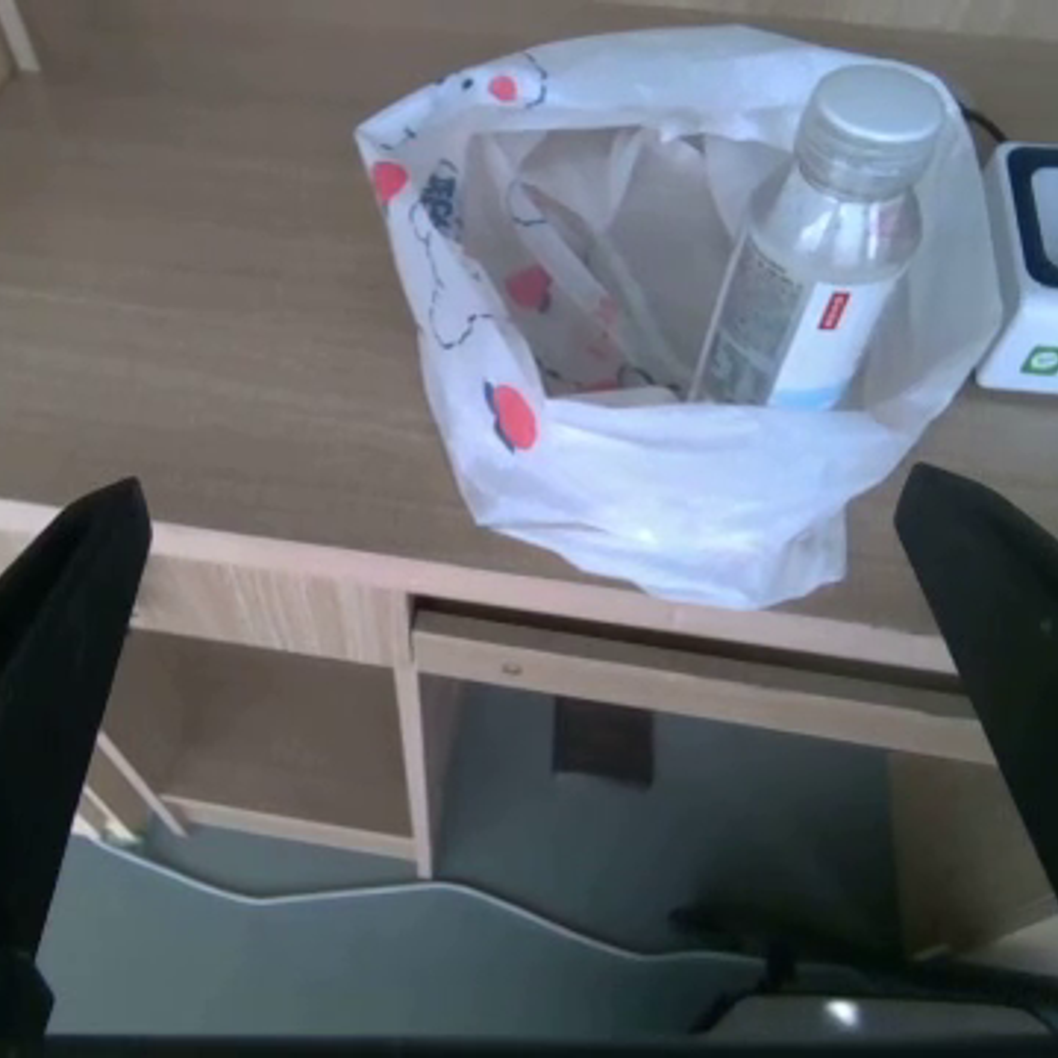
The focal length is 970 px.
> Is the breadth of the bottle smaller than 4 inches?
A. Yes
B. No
A. Yes
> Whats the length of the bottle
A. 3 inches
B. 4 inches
B. 4 inches
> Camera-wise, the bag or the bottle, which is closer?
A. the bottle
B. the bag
A. the bottle
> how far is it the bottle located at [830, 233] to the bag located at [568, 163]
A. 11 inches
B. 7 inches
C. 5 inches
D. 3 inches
A. 11 inches
